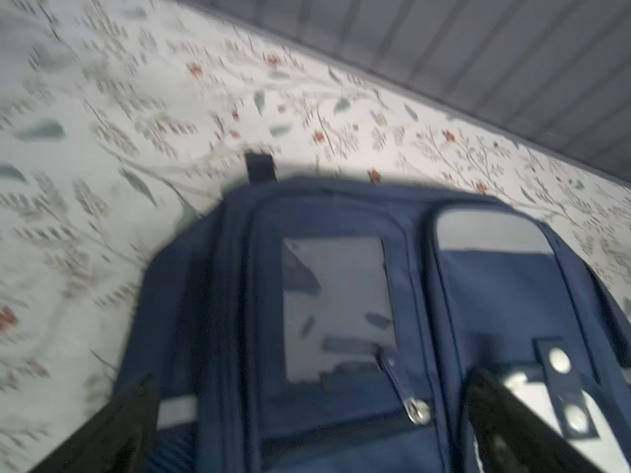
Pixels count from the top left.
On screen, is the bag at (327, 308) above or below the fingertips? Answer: Above
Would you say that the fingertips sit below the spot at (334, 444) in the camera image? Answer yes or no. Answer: No
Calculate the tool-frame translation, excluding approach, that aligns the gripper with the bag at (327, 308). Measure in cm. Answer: right 1.3, then down 5.2
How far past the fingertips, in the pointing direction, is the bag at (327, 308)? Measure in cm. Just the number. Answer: 8.8
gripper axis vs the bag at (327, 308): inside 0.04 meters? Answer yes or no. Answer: No
